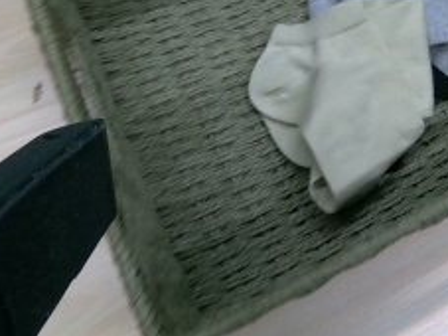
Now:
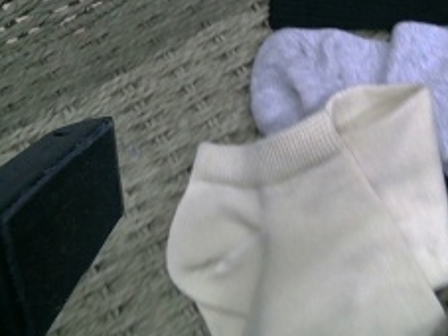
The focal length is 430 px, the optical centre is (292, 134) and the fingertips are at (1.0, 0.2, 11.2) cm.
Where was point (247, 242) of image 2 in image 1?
[302, 78]
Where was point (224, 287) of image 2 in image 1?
[284, 107]
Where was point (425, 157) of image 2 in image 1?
[417, 34]
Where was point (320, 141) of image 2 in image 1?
[356, 13]
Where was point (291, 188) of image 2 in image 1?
[334, 42]
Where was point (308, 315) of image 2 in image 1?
[341, 104]
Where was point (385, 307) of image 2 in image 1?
[387, 112]
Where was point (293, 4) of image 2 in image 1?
out of view
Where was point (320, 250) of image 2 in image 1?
[350, 72]
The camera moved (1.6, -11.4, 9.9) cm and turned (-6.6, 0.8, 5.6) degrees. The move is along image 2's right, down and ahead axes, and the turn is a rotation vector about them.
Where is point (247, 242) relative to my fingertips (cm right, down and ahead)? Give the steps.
Same point in image 1: (302, 78)
Lens distortion: small
Without the rotation = (302, 78) rotated by (6.6, -0.8, -5.6) degrees = (288, 26)
Parallax in y = 26 - 242 = -216 px
Pixels from centre = 26 - 134 = -108 px
Depth = (focal length × move down - pixels from centre × move ahead) / parallax = (430 × (-11.4) - (-108) × 9.9) / (-216) = (-4902 - (-1069.2)) / (-216) = -3832.8 / (-216) = 17.7 cm
Right of the camera = (x - centre x) × depth / focal length = (247 - 292) × 17.7 / 430 = -1.9 cm
Down from the camera = (y - centre y) × depth / focal length = (242 - 134) × 17.7 / 430 = 4.4 cm
Offset = (right, down, depth) - fingertips = (-1.9, 4.4, 17.7) - (1.0, 0.2, 11.2) = (-2.9, 4.2, 6.5) cm
Between the fingers? no
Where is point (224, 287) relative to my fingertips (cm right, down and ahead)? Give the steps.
Same point in image 1: (284, 107)
Lens distortion: small
Without the rotation = (284, 107) rotated by (6.6, -0.8, -5.6) degrees = (273, 58)
Parallax in y = 58 - 287 = -229 px
Pixels from centre = 58 - 134 = -76 px
Depth = (focal length × move down - pixels from centre × move ahead) / parallax = (430 × (-11.4) - (-76) × 9.9) / (-229) = (-4902 - (-752.4)) / (-229) = -4149.6 / (-229) = 18.1 cm
Right of the camera = (x - centre x) × depth / focal length = (224 - 292) × 18.1 / 430 = -2.9 cm
Down from the camera = (y - centre y) × depth / focal length = (287 - 134) × 18.1 / 430 = 6.4 cm
Offset = (right, down, depth) - fingertips = (-2.9, 6.4, 18.1) - (1.0, 0.2, 11.2) = (-3.9, 6.2, 6.9) cm
Between the fingers? no
